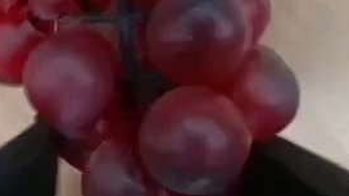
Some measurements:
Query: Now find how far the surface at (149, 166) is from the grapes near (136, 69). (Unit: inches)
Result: 0.8 inches
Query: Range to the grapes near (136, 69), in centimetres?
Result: 8.3 centimetres
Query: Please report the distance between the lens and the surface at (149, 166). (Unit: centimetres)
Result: 7.7 centimetres
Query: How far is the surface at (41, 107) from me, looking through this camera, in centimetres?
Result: 7.8 centimetres
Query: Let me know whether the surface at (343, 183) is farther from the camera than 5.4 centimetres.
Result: yes
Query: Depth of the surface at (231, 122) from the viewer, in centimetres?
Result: 7.6 centimetres
